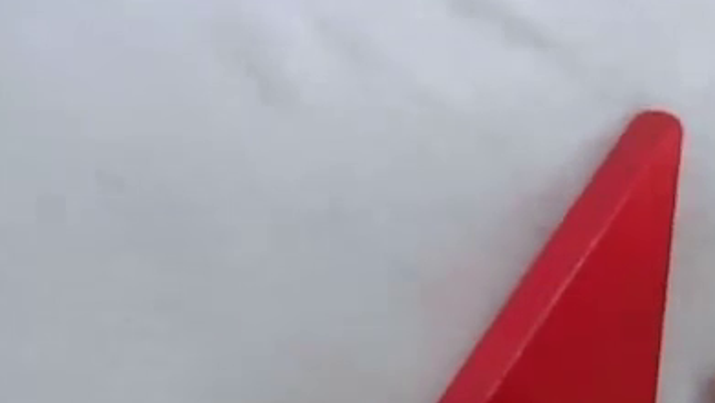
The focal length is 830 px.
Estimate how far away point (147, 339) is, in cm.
13.2
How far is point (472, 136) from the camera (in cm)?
12.1
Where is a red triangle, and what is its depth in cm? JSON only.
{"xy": [569, 348], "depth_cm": 12.3}
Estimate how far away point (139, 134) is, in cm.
12.0
